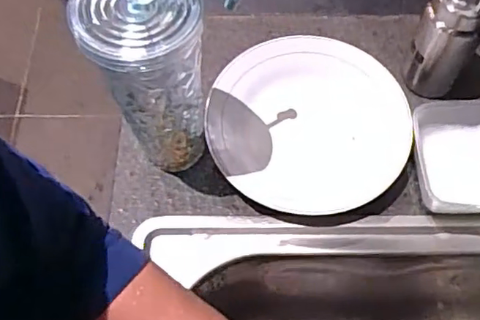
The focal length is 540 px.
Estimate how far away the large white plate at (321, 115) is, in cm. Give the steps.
Opposite edges: (205, 125), (413, 125)
Physical size ~ 23.9 cm
Size in pixels = 413 - 205 = 208 px
Distance = focal length * physical size / size in pixels = 540 * 23.9 / 208 = 62.0 cm
